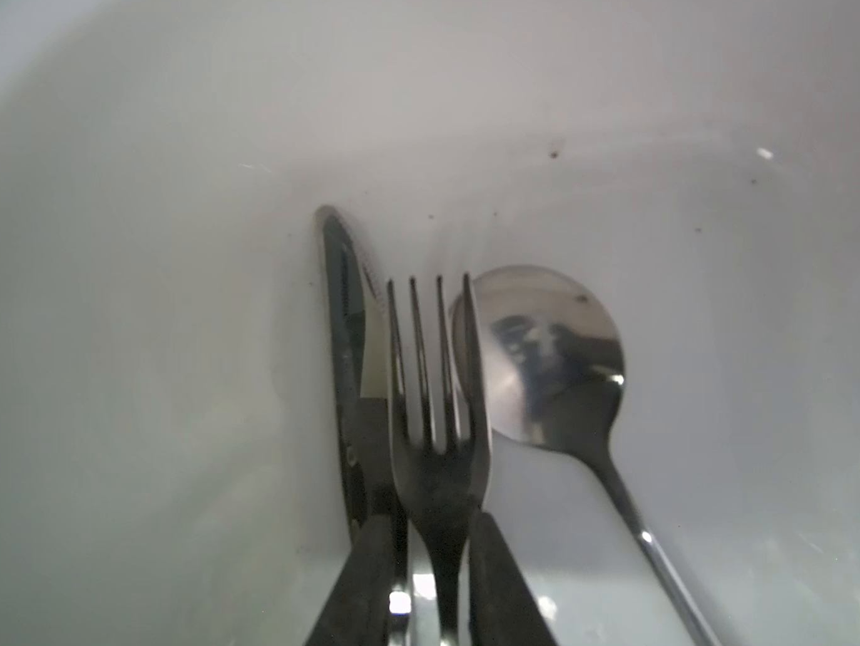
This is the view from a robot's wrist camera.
Prompt: If the photo were rotated 180 degrees, which side of the spoon located at <540, 349> would the knife located at <345, 322> be on, right or left? Return JSON.
Response: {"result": "right"}

Prompt: If a robot used the spoon located at <540, 349>'s position as its estimate of where the knife located at <345, 322> is, which way would that estimate be off in the image, left or right? Return JSON.
Response: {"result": "right"}

Prompt: Turn the image a quarter turn anticlockwise: which of the fork located at <442, 479> or the knife located at <345, 322> is then nearer the left-hand edge? Return JSON.
Response: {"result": "the knife"}

Prompt: If y increases upward from the bottom of the image, is the y of the spoon located at <540, 349> minus the y of the fork located at <442, 479> positive or negative? Return JSON.
Response: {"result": "positive"}

